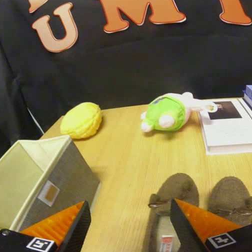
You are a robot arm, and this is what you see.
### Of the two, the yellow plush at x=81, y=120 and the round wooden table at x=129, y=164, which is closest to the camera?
The round wooden table

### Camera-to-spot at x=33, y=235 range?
6.8 cm

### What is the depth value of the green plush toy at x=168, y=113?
41.6 cm

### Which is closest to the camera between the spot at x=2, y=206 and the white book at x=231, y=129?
The spot at x=2, y=206

